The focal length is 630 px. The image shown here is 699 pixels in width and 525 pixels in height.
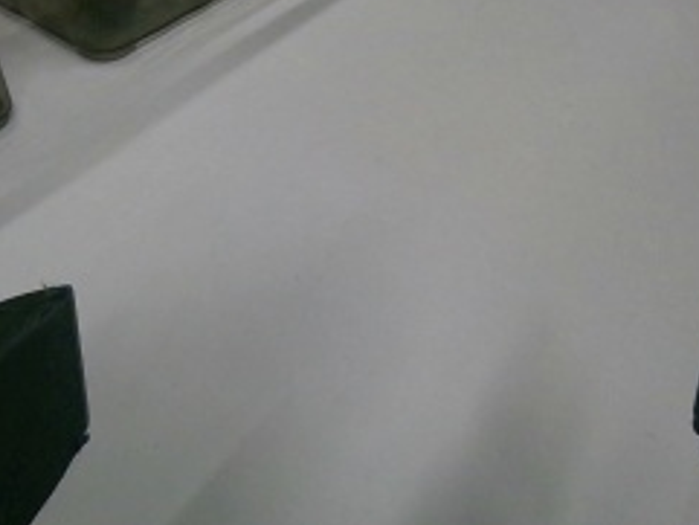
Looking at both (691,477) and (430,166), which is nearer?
(691,477)

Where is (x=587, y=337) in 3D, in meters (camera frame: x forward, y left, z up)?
(0.161, -0.060, -0.019)

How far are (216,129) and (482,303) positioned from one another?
3.74 inches

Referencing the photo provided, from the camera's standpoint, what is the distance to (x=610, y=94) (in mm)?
232

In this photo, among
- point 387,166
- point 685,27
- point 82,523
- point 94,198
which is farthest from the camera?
point 685,27

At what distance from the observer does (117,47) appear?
203mm

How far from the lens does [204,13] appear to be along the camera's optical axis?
22.9 cm

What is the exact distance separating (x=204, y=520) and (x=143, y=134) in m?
0.115

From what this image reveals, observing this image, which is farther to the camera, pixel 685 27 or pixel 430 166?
pixel 685 27

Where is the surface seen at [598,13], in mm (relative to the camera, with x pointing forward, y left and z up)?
(269, -106, 106)

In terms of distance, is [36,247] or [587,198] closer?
[36,247]

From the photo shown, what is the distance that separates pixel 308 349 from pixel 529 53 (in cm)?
15.9

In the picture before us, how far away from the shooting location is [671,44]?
26.1cm

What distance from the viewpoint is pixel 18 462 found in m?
0.069

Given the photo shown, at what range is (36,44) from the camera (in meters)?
0.205

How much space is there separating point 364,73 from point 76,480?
0.516 feet

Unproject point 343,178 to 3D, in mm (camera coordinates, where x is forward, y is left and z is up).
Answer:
(186, 2, 25)

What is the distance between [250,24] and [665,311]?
0.550ft

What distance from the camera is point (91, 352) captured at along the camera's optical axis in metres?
0.140

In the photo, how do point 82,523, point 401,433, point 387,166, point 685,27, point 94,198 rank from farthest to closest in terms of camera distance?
point 685,27, point 387,166, point 94,198, point 401,433, point 82,523

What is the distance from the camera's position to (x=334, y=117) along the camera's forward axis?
20.2 cm

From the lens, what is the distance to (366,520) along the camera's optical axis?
0.409ft

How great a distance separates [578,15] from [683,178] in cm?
9.7
